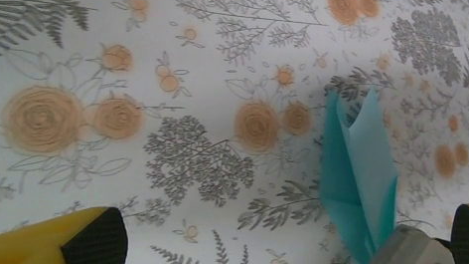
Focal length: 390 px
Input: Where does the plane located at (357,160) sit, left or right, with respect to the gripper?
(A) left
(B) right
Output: B
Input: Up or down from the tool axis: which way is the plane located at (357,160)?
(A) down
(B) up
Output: A
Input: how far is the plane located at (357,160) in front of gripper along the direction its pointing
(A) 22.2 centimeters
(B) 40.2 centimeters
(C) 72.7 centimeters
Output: A
